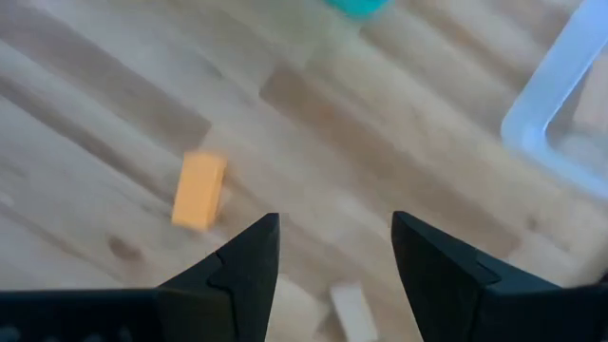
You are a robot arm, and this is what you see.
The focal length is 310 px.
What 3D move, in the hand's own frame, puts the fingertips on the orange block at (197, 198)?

Left 10.7 cm, down 5.8 cm, forward 14.2 cm.

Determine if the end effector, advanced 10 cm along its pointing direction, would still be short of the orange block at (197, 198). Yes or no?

Yes.

